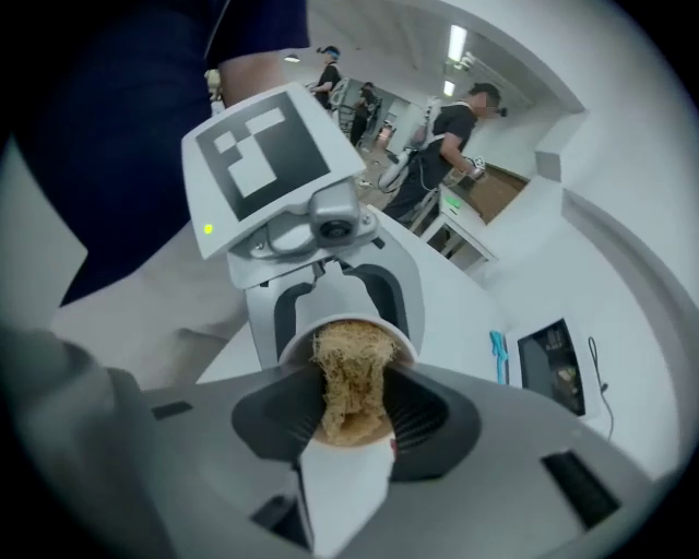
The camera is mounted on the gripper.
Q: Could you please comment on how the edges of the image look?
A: The view is strongly curved like a fisheye lens, with the corners fading to black.
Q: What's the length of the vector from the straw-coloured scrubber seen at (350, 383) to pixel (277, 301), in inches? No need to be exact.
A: 3 in
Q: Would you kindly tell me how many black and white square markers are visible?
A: Just one
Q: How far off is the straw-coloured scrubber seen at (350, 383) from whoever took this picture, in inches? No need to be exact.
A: 3 in
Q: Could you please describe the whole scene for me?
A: A grey and black gripper is holding a tan, fibrous item at a white, round-rimmed container above a white surface. A device with a black and white square marker sits just beyond it, and a tablet-like screen lies off to the right. In the background, people in dark clothing and headgear are standing in a bright, white-walled room.
